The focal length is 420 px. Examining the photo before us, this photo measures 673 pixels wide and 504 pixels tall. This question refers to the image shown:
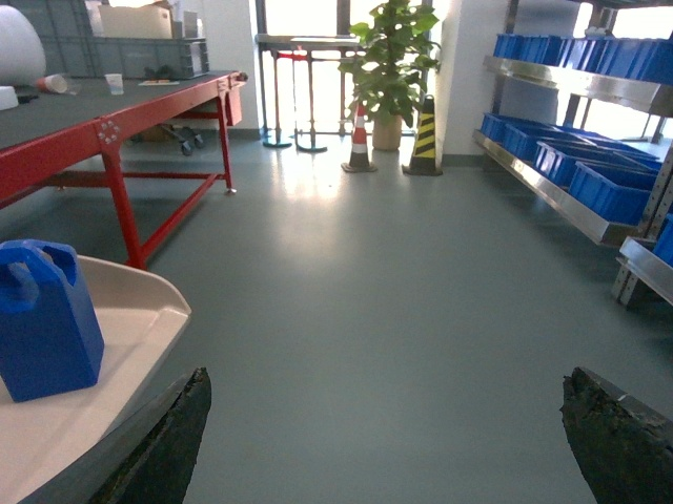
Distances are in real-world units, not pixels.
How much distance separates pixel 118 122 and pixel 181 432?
169.0 cm

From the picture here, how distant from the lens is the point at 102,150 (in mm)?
1399

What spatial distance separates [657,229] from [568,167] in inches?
24.26

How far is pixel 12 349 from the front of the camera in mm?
253

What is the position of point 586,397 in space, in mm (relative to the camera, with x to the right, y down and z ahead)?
(52, 30, 89)

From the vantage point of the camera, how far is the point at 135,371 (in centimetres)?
28.2

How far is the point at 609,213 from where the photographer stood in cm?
184.3

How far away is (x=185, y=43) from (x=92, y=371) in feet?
8.651

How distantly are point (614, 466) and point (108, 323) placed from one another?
352 mm

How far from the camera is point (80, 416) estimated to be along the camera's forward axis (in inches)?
10.43

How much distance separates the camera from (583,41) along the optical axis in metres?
2.043

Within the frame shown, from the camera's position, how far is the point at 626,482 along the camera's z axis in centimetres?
7.7

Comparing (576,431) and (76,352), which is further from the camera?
(76,352)

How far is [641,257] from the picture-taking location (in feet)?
5.257

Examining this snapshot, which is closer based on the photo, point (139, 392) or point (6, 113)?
point (139, 392)

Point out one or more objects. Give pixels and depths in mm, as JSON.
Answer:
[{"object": "steel shelf", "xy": [557, 189], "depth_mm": 2201}, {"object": "tray", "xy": [126, 315], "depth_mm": 343}]

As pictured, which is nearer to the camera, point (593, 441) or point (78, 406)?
point (593, 441)

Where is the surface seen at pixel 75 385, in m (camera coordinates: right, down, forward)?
(-0.167, 0.078, 0.255)
